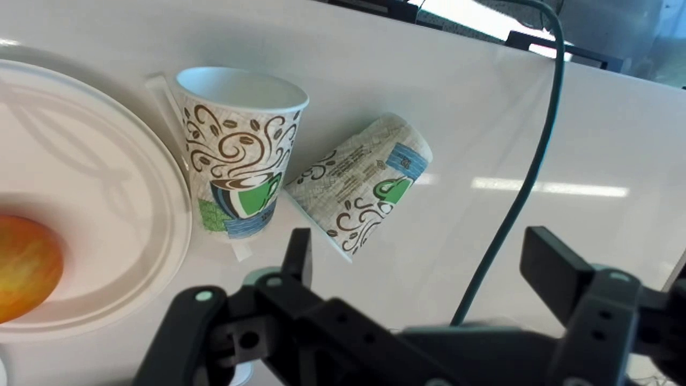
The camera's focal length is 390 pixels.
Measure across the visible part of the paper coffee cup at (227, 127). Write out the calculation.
Real size ~ 11.3 cm
Edges: (200, 214), (245, 71)
Apparent size = sqrt((245 - 200)**2 + (214 - 71)**2) = 150 px
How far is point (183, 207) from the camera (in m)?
0.321
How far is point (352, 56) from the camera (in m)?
0.333
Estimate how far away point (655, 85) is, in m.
0.462
